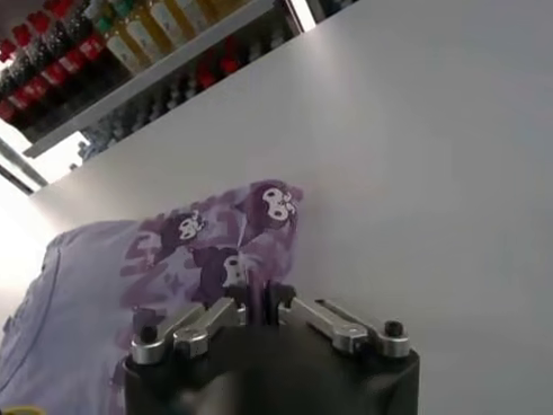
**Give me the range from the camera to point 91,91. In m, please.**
1.033 m

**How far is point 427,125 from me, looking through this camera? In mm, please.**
273 mm

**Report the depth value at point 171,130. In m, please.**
0.468 m

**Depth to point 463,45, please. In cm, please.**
30.9 cm

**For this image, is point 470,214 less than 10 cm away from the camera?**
no

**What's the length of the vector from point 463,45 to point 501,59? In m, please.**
0.039 m

